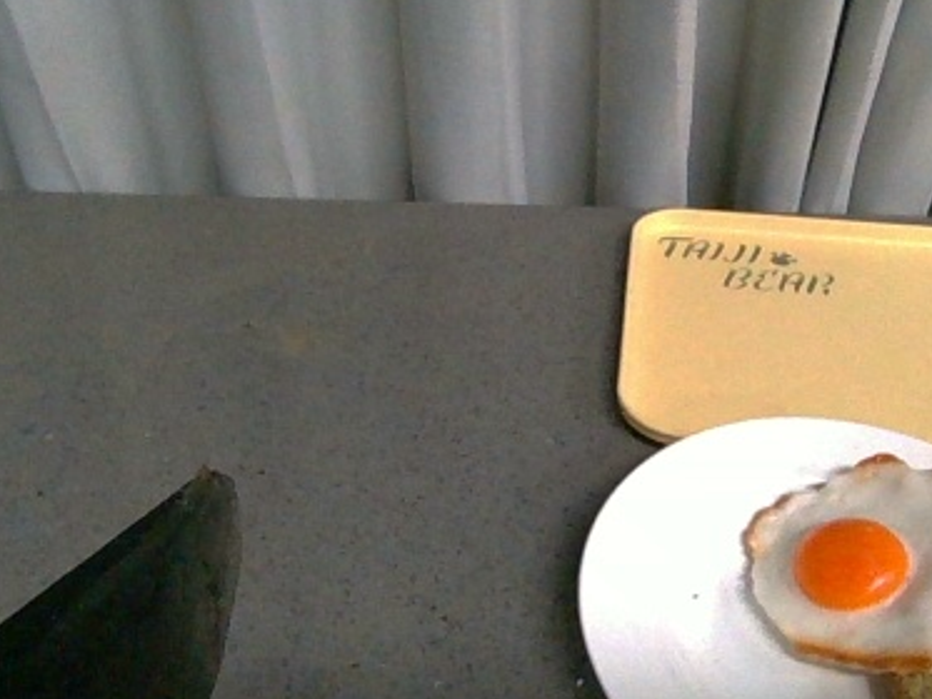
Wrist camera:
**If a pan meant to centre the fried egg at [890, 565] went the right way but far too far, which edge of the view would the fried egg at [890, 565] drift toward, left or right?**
Left.

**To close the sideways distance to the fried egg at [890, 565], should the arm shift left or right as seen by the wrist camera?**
Right.

